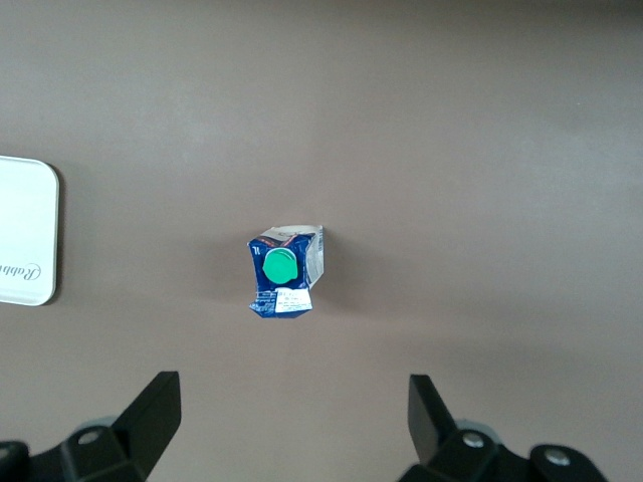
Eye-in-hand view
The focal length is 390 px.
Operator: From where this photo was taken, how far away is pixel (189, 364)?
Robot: 60.0 cm.
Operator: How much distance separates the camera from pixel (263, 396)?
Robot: 60.1 cm.
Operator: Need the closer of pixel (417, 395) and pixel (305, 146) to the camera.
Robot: Pixel (417, 395).
